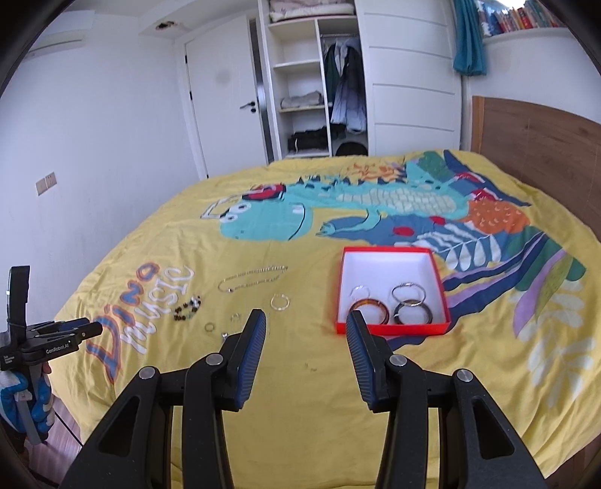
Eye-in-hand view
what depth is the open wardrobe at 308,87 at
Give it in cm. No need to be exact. Looks like 169 centimetres.
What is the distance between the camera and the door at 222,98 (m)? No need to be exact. Roughly 1.77 metres from the viewpoint.
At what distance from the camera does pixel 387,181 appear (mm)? Approximately 919 millimetres.
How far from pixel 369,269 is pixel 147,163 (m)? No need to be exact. ~2.12 metres
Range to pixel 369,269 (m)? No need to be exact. 0.51 metres, roughly.
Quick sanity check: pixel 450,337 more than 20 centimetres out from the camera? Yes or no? Yes.
